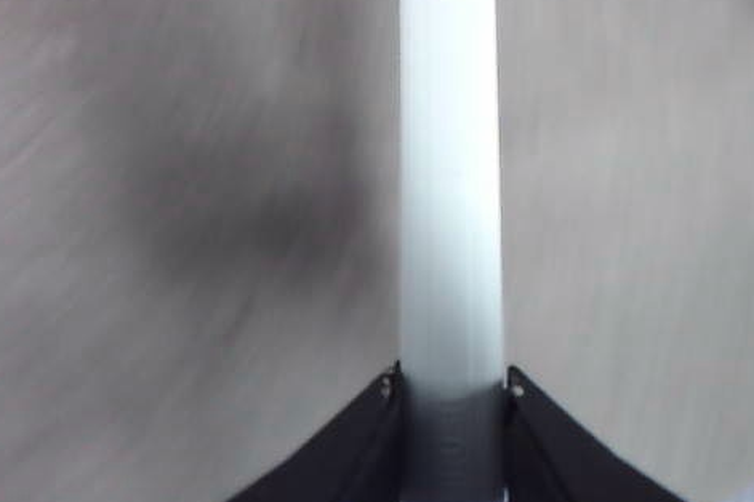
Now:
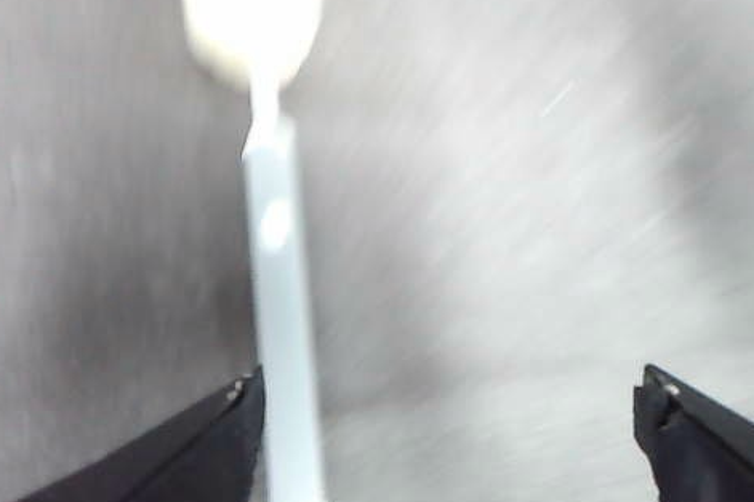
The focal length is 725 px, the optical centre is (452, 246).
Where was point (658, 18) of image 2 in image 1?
out of view
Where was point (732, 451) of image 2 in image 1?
on the gripper
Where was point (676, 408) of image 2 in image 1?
on the gripper
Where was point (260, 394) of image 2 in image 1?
on the gripper
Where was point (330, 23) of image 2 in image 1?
out of view
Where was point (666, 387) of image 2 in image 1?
on the gripper
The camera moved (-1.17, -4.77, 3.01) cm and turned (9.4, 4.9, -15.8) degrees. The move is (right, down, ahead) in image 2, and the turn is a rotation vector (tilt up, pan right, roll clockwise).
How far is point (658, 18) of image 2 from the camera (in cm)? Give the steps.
Match in image 1: out of view, so can't triangulate
Estimated depth ≈ 45.8 cm
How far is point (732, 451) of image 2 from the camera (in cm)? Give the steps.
Match in image 1: it moves with the camera, so can't triangulate
Estimated depth ≈ 9.8 cm
